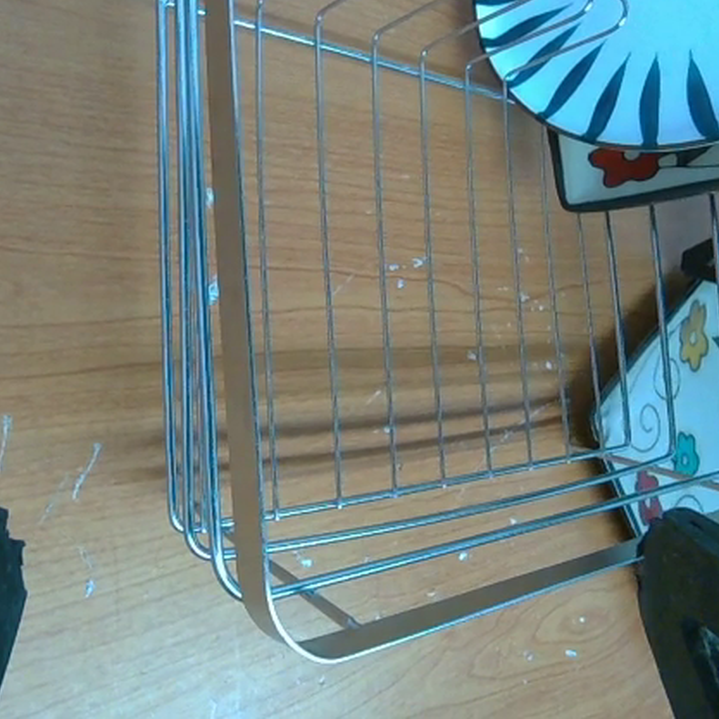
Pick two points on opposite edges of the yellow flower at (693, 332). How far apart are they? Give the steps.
Physical size ≈ 4.8 cm
Edge pixels: (693, 302), (693, 371)
Size in the image = 371 - 302 = 69 px
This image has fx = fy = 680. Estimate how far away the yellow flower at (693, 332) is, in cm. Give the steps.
Distance from the camera = focal length × physical size / size in the image = 680 × 4.8 / 69 = 47.3 cm
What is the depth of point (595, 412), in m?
0.406
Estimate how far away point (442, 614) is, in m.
0.191
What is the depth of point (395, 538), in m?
0.317
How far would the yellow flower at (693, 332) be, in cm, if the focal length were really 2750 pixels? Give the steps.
Distance from the camera = focal length × physical size / size in the image = 2750 × 4.8 / 69 = 191.3 cm
